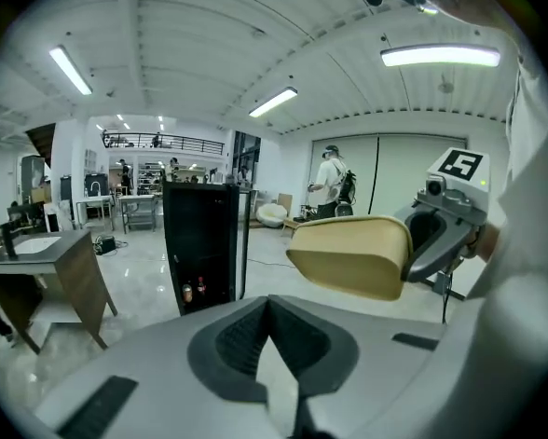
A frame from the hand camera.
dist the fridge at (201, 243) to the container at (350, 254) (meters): 0.905
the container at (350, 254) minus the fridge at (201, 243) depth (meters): -0.716
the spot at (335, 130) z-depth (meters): 2.963
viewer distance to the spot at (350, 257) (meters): 0.122
